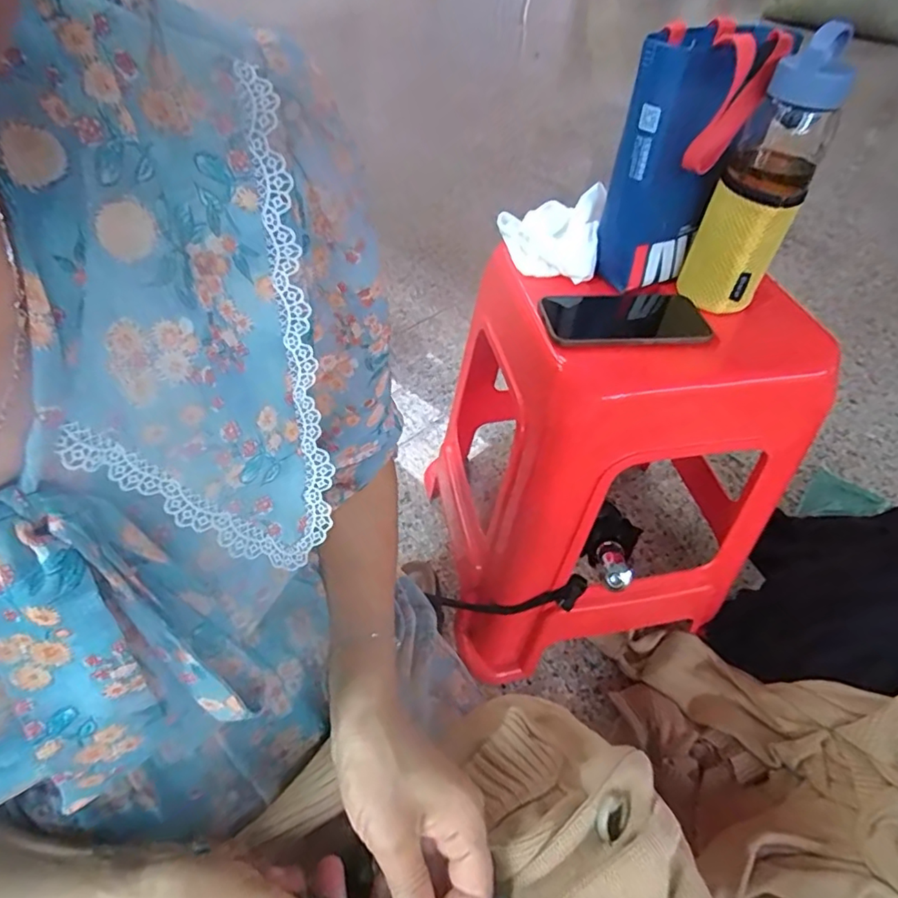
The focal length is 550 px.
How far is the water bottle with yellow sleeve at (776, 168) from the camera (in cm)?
51.3
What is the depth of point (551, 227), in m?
0.579
